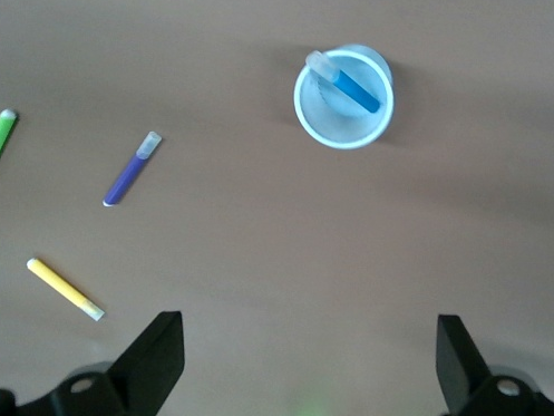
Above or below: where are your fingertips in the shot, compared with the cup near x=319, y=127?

Below.

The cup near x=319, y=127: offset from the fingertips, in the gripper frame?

Left 0.9 centimetres, up 6.8 centimetres and forward 26.7 centimetres.

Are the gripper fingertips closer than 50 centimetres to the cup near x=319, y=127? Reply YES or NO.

YES.

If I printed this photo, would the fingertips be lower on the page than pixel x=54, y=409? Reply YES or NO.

NO.

